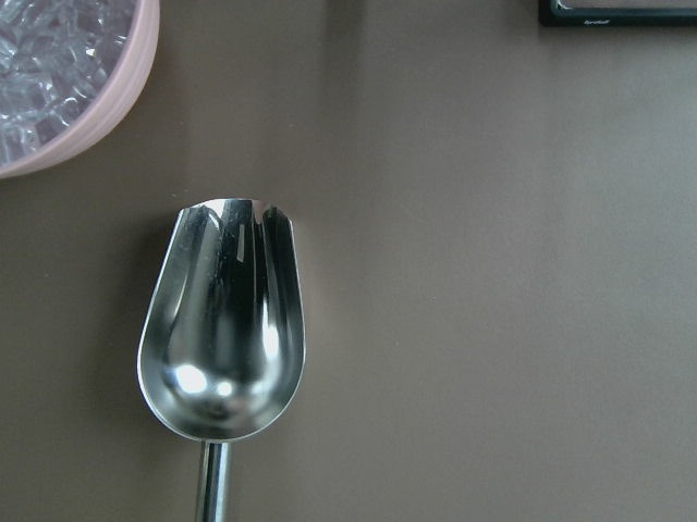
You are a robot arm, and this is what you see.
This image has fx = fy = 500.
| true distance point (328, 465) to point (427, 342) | 10.7 cm |
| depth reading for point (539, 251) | 33.9 cm |
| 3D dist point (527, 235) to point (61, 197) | 30.9 cm |
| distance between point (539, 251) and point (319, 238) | 14.8 cm |
